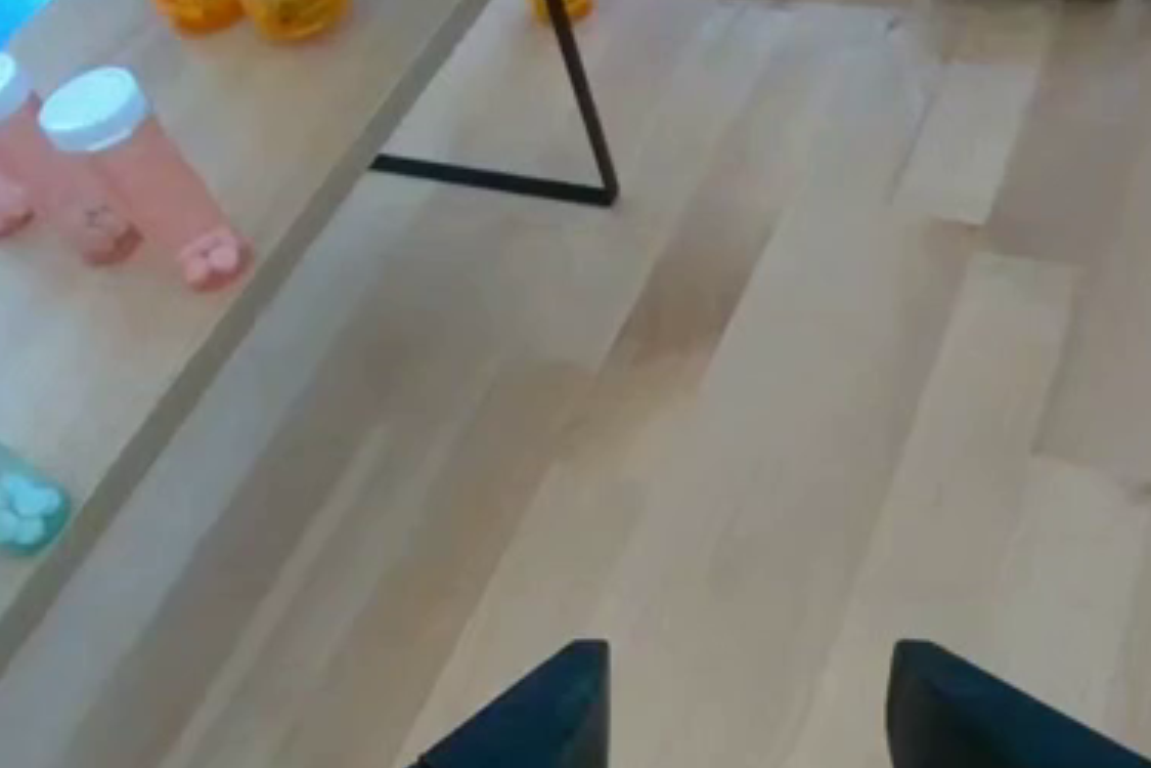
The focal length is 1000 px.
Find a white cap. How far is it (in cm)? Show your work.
Pixel: (99, 105)
Opposite edges: (48, 134), (139, 89)
Size in pixels = √((139 - 48)² + (134 - 89)²) = 102 px
Actual size ≈ 2.6 cm
Distance = focal length × actual size / size in pixels = 1000 × 2.6 / 102 = 25.5 cm
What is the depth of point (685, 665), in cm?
37.5
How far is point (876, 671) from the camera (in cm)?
35.9
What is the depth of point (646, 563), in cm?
40.0
